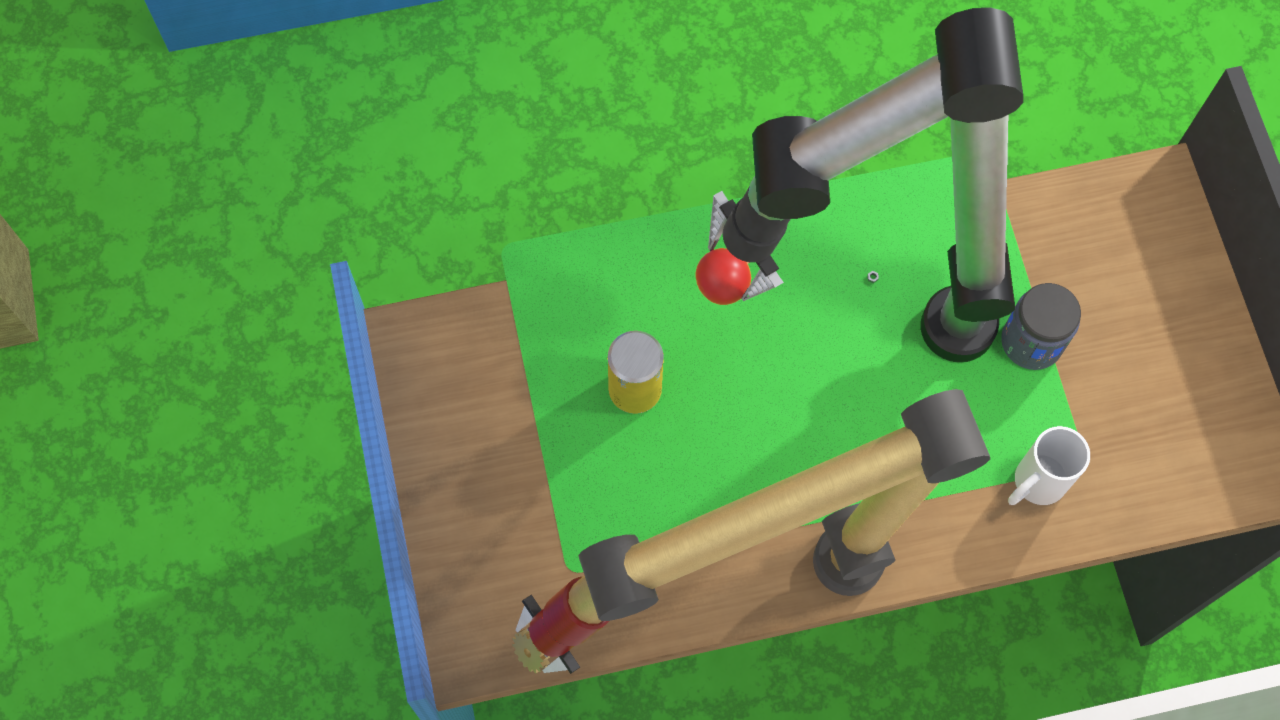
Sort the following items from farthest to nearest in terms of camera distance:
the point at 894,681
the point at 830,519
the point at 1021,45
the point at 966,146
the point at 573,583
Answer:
1. the point at 1021,45
2. the point at 894,681
3. the point at 830,519
4. the point at 573,583
5. the point at 966,146

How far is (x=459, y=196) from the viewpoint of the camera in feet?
10.355

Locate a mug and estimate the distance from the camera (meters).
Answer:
[1057, 459], 2.130 meters

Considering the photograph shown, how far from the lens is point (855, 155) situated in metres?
1.651

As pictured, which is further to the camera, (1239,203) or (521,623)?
(1239,203)

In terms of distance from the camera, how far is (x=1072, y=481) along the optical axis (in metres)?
2.035

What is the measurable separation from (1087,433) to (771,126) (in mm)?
699

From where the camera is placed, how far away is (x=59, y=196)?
3.150m

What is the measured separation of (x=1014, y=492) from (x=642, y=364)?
1.518ft

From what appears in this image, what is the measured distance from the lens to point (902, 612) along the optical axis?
9.505 feet

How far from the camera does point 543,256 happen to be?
223.0cm

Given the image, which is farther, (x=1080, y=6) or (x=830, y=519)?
(x=1080, y=6)

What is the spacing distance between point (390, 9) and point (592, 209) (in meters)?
0.563

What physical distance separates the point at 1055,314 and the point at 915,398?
0.202 meters

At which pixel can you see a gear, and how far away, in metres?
(529,652), 1.978 metres

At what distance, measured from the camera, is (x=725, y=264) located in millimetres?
1972

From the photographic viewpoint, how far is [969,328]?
2.125 metres

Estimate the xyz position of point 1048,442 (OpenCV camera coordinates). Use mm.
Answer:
(491, 99, 2089)

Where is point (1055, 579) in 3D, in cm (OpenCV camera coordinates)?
(69.7, 36.8, 291.8)
